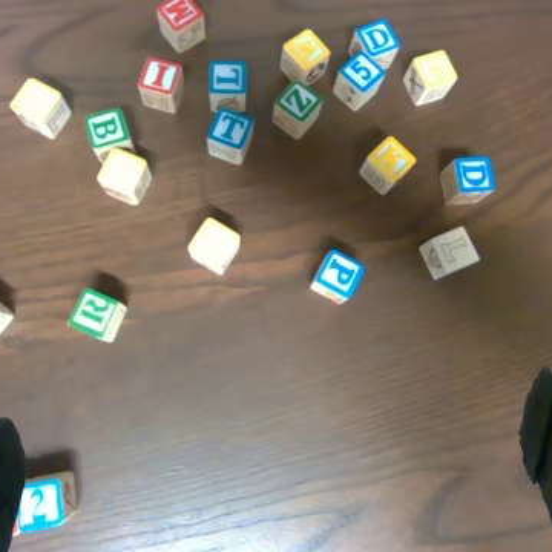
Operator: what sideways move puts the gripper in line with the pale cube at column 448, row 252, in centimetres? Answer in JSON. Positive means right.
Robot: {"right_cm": 14.2}
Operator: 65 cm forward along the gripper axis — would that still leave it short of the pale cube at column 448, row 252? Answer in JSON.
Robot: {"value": false}
